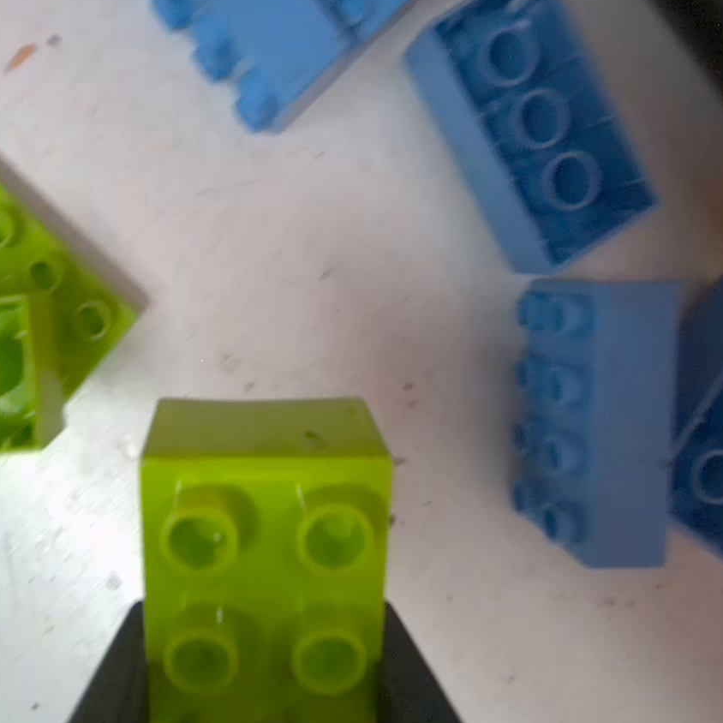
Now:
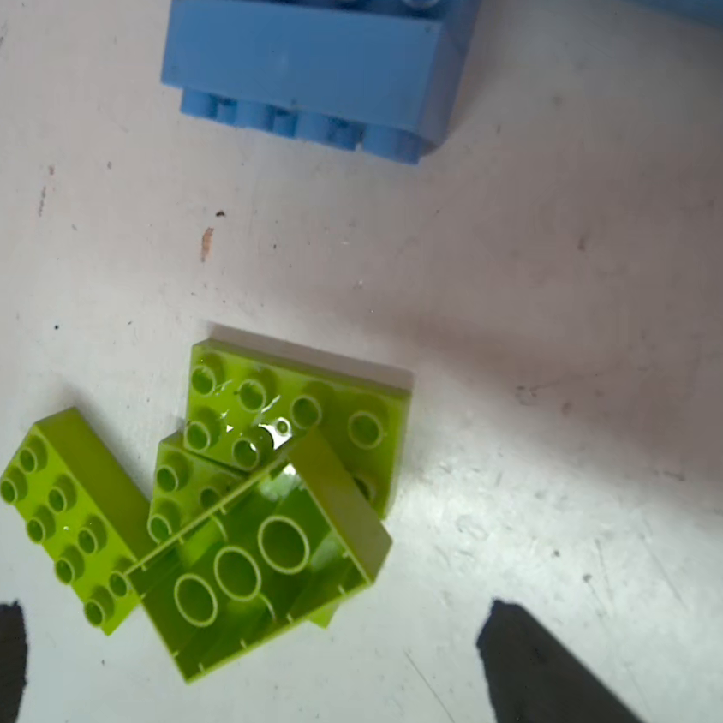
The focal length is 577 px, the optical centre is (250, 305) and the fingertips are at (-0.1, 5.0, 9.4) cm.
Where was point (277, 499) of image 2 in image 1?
out of view
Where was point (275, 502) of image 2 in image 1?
out of view
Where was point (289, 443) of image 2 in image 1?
[19, 293]
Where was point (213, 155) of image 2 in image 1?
out of view
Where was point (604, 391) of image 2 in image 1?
[280, 387]
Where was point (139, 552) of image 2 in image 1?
out of view
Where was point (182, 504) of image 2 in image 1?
out of view
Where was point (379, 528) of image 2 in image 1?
[59, 410]
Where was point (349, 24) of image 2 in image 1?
out of view
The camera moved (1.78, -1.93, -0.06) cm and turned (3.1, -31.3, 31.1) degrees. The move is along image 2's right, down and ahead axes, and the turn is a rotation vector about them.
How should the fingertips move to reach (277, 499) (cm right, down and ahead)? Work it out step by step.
Same point in image 1: out of view, so can't triangulate
Depth ≈ 13.5 cm
Right of the camera ≈ 0.6 cm
Down from the camera ≈ 4.2 cm
From the fingertips = (right, down, depth) − fingertips = (0.6, 4.2, 13.5) − (-0.1, 5.0, 9.4) = (0.7, -0.8, 4.1) cm
Between the fingers? no
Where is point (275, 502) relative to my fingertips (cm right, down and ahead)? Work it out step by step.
Same point in image 1: out of view, so can't triangulate
Depth ≈ 13.6 cm
Right of the camera ≈ 0.6 cm
Down from the camera ≈ 4.3 cm
From the fingertips = (right, down, depth) − fingertips = (0.6, 4.3, 13.6) − (-0.1, 5.0, 9.4) = (0.7, -0.7, 4.2) cm
Between the fingers? no
